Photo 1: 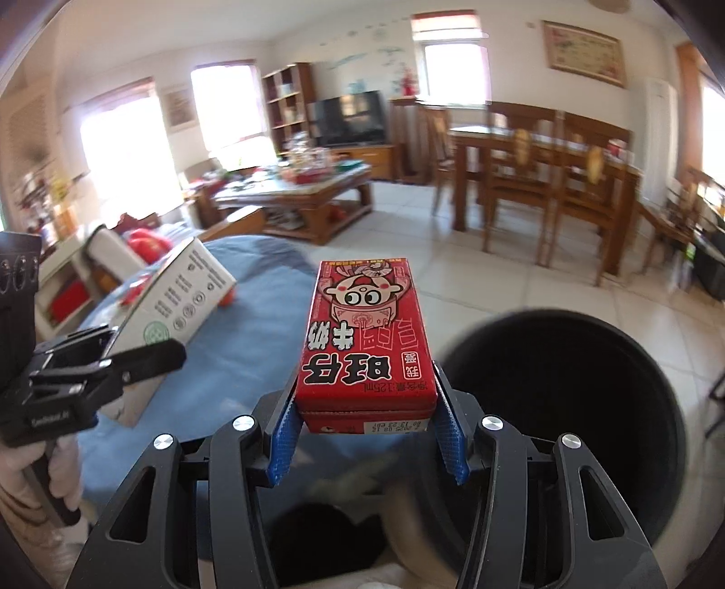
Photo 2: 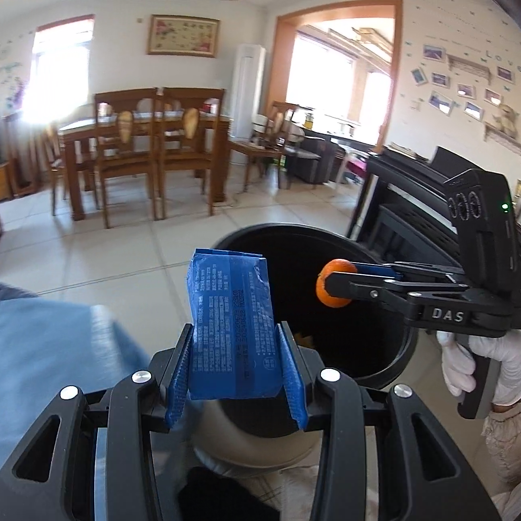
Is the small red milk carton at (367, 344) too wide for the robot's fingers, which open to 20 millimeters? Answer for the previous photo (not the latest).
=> Yep.
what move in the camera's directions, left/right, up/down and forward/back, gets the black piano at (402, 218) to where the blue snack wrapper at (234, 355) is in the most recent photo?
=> Left 1013 millimeters, down 351 millimeters, back 1139 millimeters.
